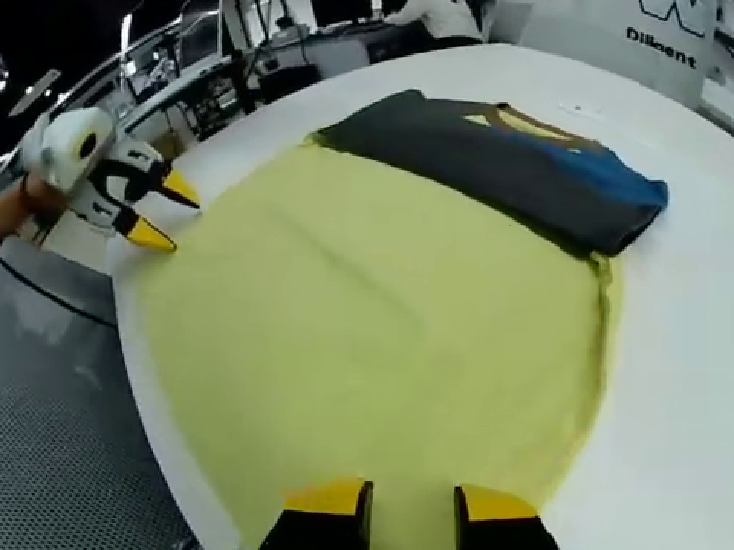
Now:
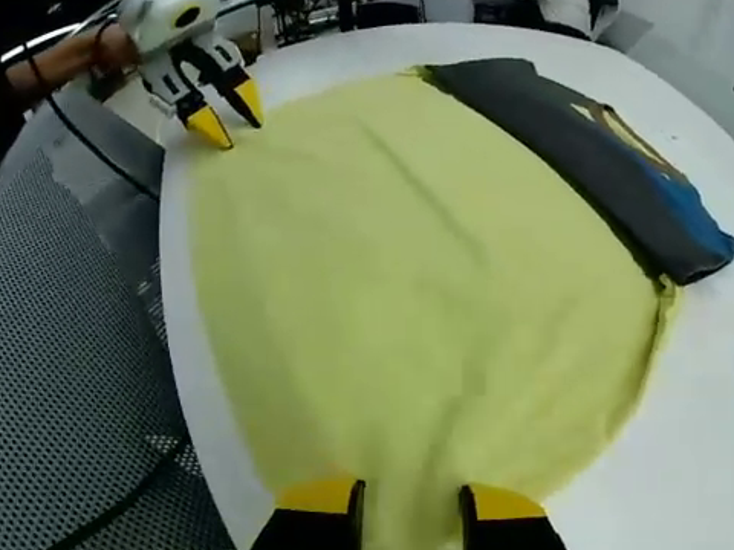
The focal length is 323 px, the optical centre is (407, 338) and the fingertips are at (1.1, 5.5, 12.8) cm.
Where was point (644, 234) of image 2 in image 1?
[562, 220]
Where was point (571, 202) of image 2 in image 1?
[482, 217]
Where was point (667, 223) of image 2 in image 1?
[585, 198]
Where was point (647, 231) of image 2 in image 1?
[565, 215]
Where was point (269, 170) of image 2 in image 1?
[206, 269]
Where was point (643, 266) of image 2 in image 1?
[572, 252]
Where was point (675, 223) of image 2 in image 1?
[593, 195]
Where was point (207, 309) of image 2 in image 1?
[181, 420]
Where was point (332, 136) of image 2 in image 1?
[252, 226]
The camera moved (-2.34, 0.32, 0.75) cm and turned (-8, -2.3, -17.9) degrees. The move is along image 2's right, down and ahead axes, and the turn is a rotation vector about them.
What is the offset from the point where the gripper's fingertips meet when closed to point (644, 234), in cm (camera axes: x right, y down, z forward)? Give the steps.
In image 1: (562, 220)
Lens distortion: too large to triangulate
Depth ≈ 16.7 cm
Right of the camera ≈ 16.0 cm
Down from the camera ≈ -7.0 cm
Offset = (right, down, depth) - fingertips = (16.0, -7.0, 16.7) - (1.1, 5.5, 12.8) = (14.9, -12.5, 3.9) cm
Between the fingers? no
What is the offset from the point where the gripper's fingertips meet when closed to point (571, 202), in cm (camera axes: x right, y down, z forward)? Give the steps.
In image 1: (482, 217)
Lens distortion: too large to triangulate
Depth ≈ 18.1 cm
Right of the camera ≈ 10.8 cm
Down from the camera ≈ -9.0 cm
Offset = (right, down, depth) - fingertips = (10.8, -9.0, 18.1) - (1.1, 5.5, 12.8) = (9.7, -14.5, 5.3) cm
Between the fingers? no
